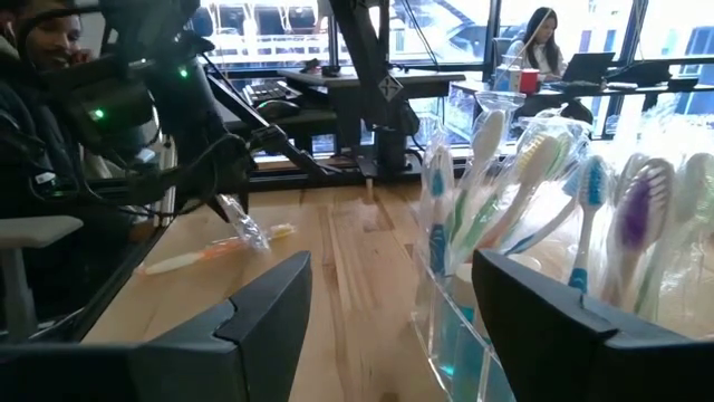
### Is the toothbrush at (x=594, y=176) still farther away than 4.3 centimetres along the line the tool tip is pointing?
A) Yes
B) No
A

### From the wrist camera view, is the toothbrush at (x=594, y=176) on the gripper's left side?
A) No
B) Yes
A

